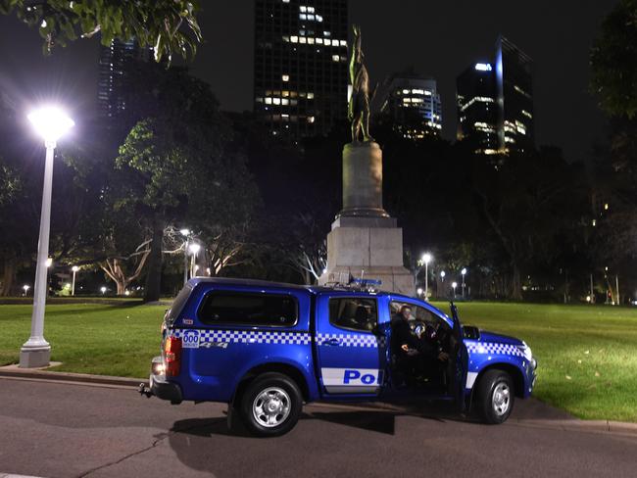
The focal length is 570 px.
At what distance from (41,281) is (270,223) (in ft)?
115

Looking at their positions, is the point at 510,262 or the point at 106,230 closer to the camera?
the point at 106,230

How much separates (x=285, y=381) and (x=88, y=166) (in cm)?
3088

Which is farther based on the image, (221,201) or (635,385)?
(221,201)

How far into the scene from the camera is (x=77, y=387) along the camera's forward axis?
31.4 feet

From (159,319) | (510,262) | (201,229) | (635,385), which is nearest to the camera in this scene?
(635,385)

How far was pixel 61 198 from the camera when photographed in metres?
40.7

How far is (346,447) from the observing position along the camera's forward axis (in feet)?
20.8

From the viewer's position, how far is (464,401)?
709 cm

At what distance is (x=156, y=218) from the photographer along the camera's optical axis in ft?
115

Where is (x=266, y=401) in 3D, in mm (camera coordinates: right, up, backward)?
(-611, -1891, -6590)

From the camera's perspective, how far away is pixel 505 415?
7570 mm

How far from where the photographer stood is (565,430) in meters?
7.51

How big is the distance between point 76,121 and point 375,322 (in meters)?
30.9

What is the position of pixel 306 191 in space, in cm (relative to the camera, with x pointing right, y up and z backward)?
(-100, 386, -4594)

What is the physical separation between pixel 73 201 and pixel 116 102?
1063 centimetres

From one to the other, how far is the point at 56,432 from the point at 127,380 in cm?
314

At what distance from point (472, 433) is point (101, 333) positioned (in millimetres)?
13244

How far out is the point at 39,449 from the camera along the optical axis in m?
5.98

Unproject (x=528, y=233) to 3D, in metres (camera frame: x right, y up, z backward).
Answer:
(20.09, 0.52, -54.03)

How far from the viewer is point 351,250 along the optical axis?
20.1 metres

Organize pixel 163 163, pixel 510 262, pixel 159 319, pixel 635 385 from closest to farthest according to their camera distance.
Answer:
pixel 635 385 → pixel 159 319 → pixel 163 163 → pixel 510 262

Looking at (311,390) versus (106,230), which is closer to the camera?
(311,390)
